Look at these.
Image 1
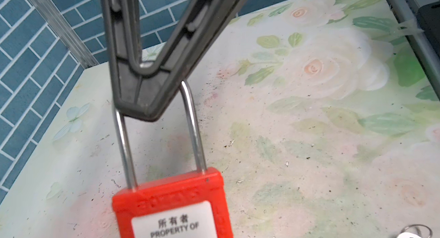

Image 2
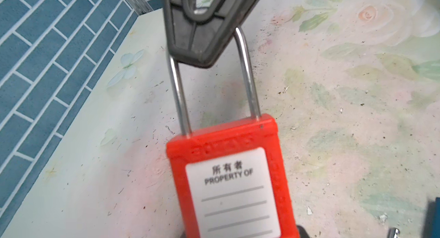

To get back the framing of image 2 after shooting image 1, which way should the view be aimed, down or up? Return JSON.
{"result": "down"}
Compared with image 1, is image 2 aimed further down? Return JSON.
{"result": "yes"}
